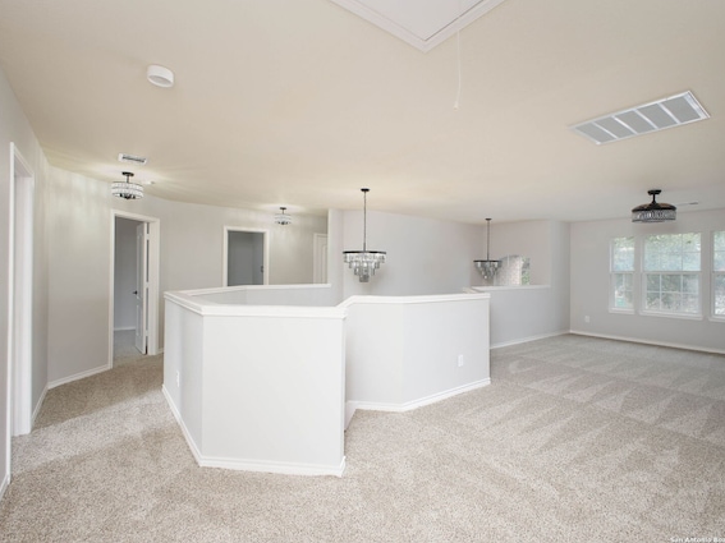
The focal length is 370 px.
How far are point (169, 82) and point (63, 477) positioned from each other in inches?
98.4

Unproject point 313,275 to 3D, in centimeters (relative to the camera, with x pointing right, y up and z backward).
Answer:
(-102, -8, -784)

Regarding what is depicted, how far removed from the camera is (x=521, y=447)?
2709 mm

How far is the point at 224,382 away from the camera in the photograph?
8.12 feet

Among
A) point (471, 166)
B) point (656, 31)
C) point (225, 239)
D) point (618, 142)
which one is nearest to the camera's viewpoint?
point (656, 31)

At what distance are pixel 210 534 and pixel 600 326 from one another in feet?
25.2

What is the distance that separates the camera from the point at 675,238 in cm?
632

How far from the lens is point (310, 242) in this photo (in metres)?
7.79

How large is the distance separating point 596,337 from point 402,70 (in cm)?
718

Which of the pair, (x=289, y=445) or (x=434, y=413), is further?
(x=434, y=413)

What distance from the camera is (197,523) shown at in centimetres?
193

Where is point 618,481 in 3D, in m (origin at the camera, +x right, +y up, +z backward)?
(1.62, -1.33, -2.30)

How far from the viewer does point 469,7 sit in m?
1.46

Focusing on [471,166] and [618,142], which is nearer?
[618,142]

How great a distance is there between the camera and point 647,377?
4.52m

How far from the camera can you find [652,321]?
6.55m

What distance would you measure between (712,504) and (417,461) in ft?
5.58

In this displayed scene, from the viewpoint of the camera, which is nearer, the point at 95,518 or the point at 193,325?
the point at 95,518

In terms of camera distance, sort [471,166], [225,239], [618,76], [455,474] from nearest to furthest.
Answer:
[618,76], [455,474], [471,166], [225,239]

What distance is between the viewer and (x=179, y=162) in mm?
3789

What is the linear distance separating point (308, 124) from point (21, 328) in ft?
9.07

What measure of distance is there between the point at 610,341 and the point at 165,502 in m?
7.39

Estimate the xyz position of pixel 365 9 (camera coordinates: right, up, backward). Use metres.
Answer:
(0.01, 1.06, -1.49)
